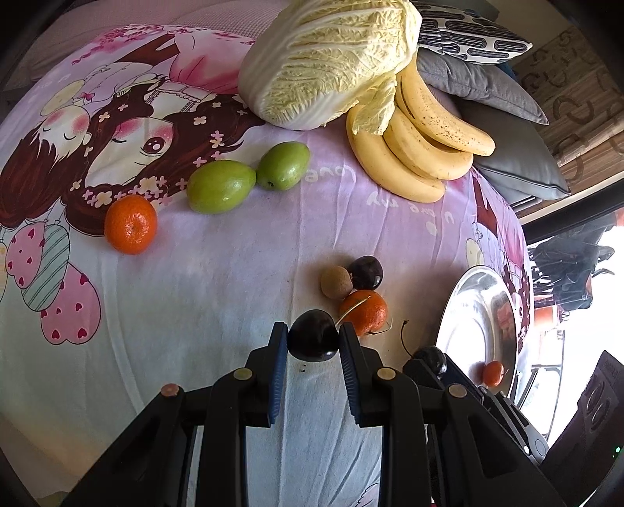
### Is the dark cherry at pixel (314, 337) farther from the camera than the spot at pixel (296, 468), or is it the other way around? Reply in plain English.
The farther one is the spot at pixel (296, 468).

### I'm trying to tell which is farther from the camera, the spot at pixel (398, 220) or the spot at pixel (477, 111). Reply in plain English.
Looks like the spot at pixel (477, 111).

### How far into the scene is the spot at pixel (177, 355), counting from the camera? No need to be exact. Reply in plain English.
The camera is 138 millimetres from the spot at pixel (177, 355).

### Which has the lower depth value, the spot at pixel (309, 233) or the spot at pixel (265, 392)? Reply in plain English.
The nearer one is the spot at pixel (265, 392).

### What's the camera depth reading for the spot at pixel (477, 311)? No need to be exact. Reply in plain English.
Roughly 270 millimetres from the viewpoint.

